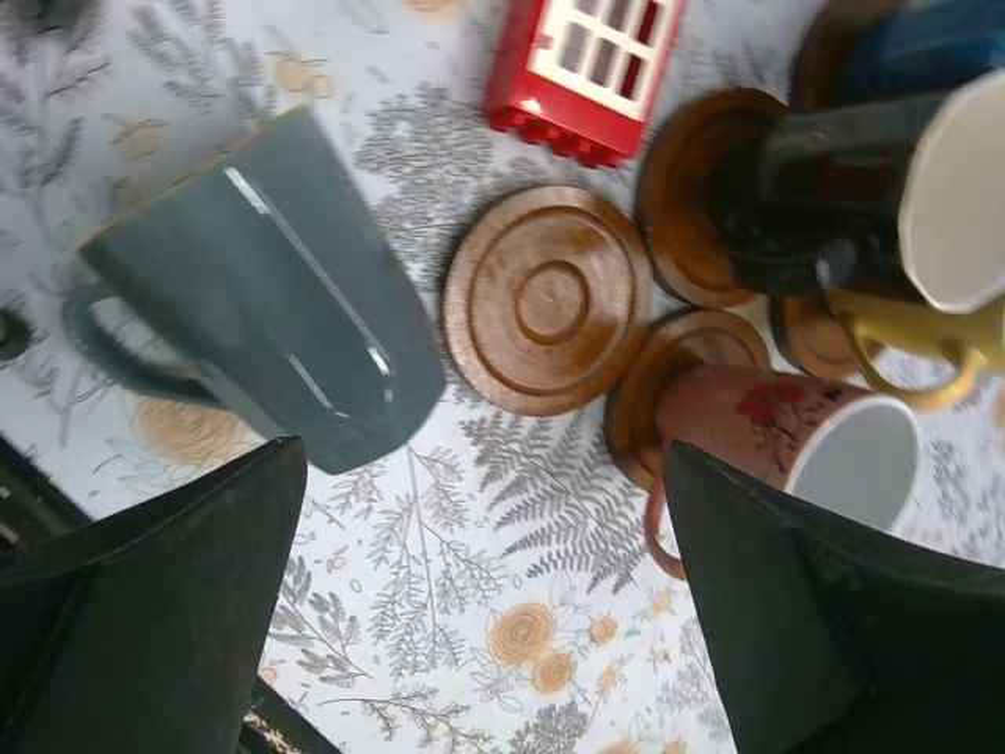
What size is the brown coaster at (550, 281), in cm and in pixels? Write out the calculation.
Physical size ≈ 10.8 cm
Opposite edges: (547, 187), (547, 415)
Size in the image = 415 - 187 = 228 px
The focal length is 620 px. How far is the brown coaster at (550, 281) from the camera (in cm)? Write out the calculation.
Depth = focal length · physical size / size in the image = 620 · 10.8 / 228 = 29.4 cm
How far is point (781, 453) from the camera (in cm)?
24.1
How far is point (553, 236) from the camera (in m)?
0.283
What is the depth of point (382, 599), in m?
0.310
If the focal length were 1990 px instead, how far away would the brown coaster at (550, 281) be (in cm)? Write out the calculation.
Depth = focal length · physical size / size in the image = 1990 · 10.8 / 228 = 94.3 cm
